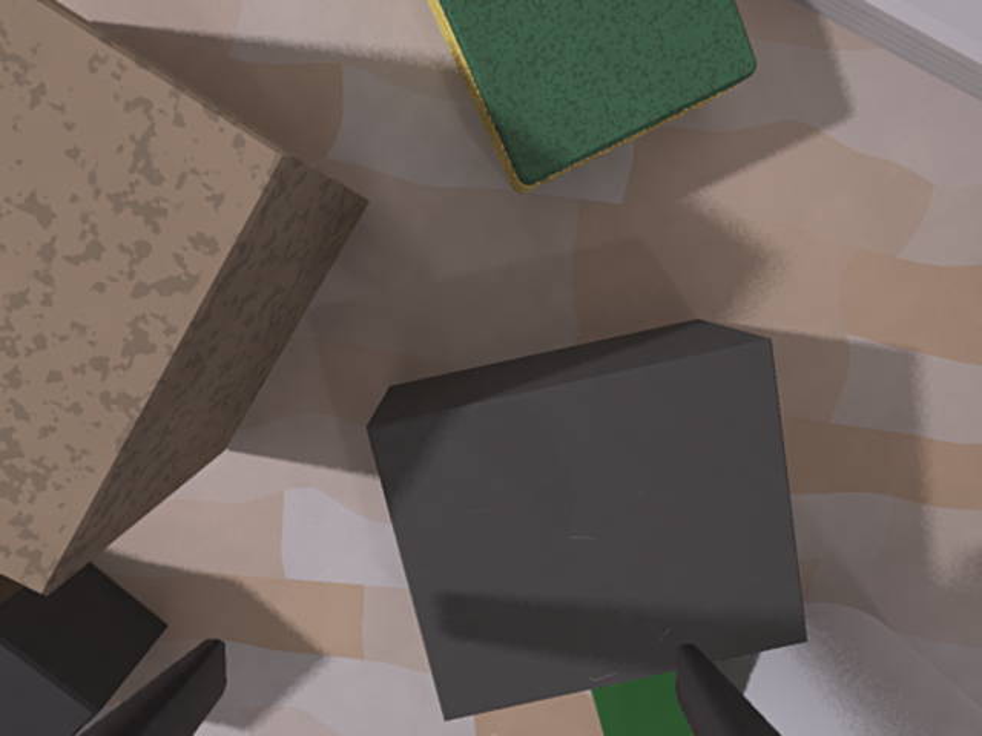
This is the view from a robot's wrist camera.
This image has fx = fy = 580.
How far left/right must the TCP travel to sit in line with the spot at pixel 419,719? left by 1.8 cm
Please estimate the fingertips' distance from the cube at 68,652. about 11.8 cm
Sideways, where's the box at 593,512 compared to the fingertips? right by 3.2 cm
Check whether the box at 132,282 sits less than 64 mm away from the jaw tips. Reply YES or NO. NO
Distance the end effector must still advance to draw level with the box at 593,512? about 3.1 cm
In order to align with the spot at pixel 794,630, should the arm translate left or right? right
